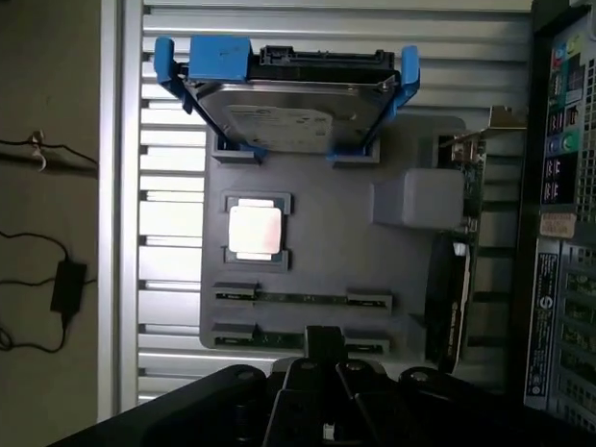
Is it the expansion card @ [452, 283] or pixel [157, 14] that's farther from the camera? Return JSON.
Answer:
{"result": "pixel [157, 14]"}
If I'm looking through this camera, how far away is pixel [66, 95] (m)? Return JSON.
Answer:
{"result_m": 1.196}
How far is the CPU @ [255, 228] from where the picture was taken (m)? Return JSON.
Answer:
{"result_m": 0.307}
which one is more distant pixel [14, 75] or the ram @ [298, 296]
Return JSON.
Answer:
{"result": "pixel [14, 75]"}
Distance of pixel [6, 76] from camera < 0.9 metres? Return JSON.
Answer:
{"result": false}
Taking depth into account, what's the distance between pixel [66, 95] and the expansion card @ [452, 283] (m)? Return JSON.
Answer:
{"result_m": 1.345}
In this picture, how far from the camera is pixel [173, 12] (m)? Return JSON.
Answer:
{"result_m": 0.329}
What's the range from the camera to pixel [173, 354] (m)? Return JSON.
Answer:
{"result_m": 0.335}
